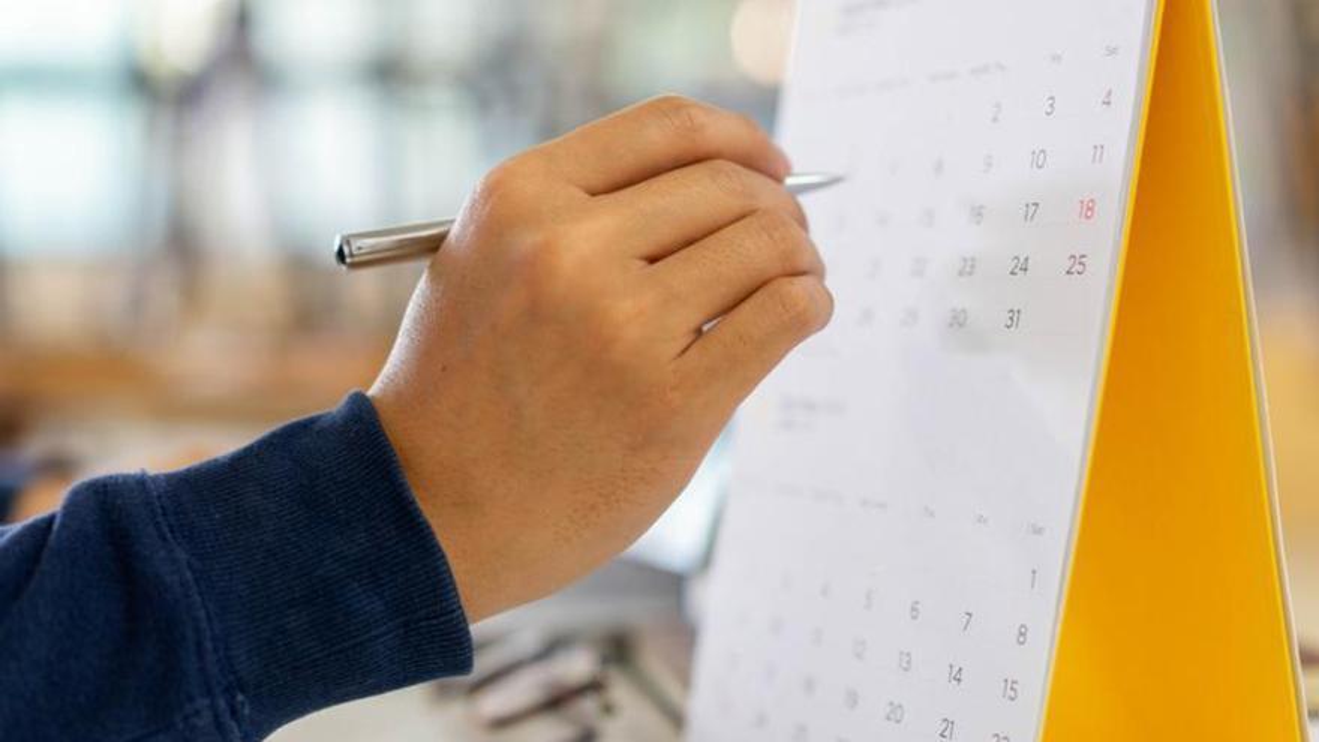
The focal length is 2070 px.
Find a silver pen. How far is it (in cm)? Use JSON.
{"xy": [438, 231], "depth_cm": 54.0}
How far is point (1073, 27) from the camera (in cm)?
54.9
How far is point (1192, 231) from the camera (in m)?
0.533
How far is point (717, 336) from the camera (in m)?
0.525
